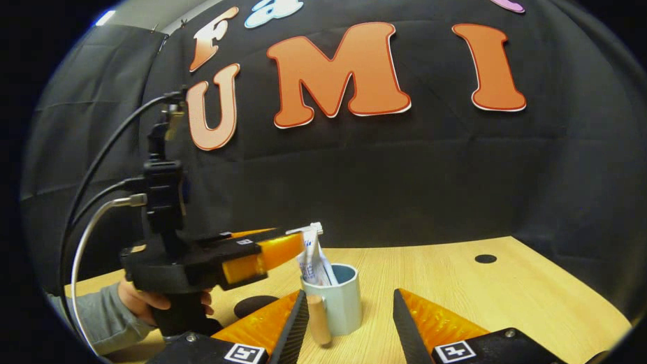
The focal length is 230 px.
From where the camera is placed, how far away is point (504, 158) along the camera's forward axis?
15.23 inches

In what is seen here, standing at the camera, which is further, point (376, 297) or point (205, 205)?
point (205, 205)

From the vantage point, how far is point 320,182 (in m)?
0.562

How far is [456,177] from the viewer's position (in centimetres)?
44.3

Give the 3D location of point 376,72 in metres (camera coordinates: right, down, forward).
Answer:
(0.112, -0.286, 0.445)

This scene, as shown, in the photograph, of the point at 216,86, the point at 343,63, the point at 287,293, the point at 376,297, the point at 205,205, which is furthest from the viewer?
the point at 205,205

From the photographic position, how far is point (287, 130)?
0.558 m

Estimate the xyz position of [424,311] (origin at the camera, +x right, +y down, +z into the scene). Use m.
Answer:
(0.057, 0.085, 0.100)

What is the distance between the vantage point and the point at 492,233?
43.5cm

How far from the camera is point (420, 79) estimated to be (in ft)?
1.369

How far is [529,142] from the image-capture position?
1.145 feet

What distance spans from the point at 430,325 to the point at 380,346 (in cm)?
15.7

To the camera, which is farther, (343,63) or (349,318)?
(343,63)

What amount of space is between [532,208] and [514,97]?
31.7 centimetres

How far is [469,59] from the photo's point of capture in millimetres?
358

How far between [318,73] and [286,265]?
52.3 cm

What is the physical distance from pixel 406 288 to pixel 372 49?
566 mm

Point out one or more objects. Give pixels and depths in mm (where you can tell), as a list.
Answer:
- wooden desktop (526, 302)
- pale cup (341, 298): 212 mm
